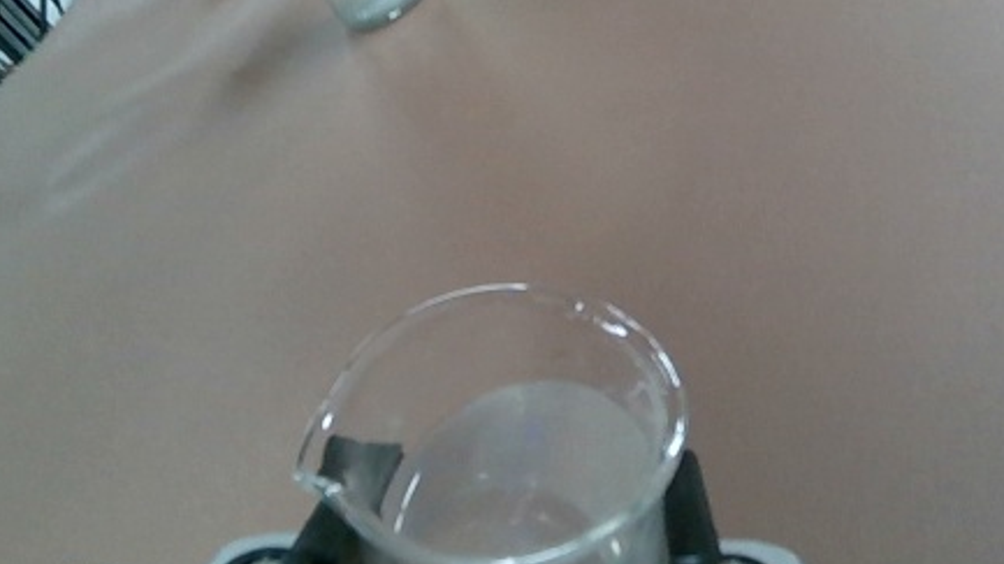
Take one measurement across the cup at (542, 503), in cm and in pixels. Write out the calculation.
Actual size ≈ 4.9 cm
Edges: (330, 503), (661, 503)
Size in pixels = 661 - 330 = 331 px
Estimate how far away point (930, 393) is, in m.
0.284
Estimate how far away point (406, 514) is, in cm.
14.8
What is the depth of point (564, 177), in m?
0.430
